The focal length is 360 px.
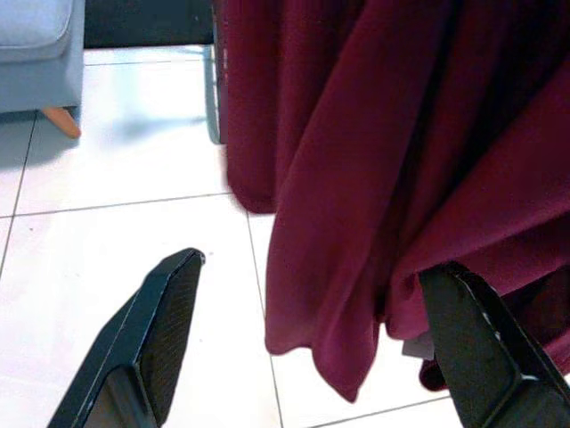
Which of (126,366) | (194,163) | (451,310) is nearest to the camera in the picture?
(126,366)

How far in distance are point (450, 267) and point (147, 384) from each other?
0.236 ft

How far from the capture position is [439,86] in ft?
0.26

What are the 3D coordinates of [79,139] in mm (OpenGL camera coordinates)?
(-552, 194, -945)

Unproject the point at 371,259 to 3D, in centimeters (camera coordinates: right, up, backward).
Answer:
(2.5, -1.4, -11.0)

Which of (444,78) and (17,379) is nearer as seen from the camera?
(444,78)

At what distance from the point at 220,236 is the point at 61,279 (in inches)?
13.81

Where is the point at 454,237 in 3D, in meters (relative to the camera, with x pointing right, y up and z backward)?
(0.041, -0.006, -0.088)

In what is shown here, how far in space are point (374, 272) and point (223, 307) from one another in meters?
0.71

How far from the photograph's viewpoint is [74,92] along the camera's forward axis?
829mm

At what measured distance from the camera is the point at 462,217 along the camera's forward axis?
87 mm

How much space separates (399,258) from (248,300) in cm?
72.5

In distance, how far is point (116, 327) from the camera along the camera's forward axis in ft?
0.24

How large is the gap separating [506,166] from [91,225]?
0.92 meters

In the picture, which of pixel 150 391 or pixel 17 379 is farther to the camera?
pixel 17 379

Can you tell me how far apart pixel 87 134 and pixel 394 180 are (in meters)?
1.05

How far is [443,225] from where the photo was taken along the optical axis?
3.51 inches

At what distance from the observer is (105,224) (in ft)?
2.77

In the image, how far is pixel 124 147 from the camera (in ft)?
3.11

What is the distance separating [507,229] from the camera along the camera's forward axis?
8.4cm

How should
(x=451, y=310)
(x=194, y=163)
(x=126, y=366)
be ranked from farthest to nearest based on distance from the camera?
(x=194, y=163)
(x=451, y=310)
(x=126, y=366)

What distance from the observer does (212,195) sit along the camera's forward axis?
90.7cm

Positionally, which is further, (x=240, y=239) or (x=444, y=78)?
(x=240, y=239)
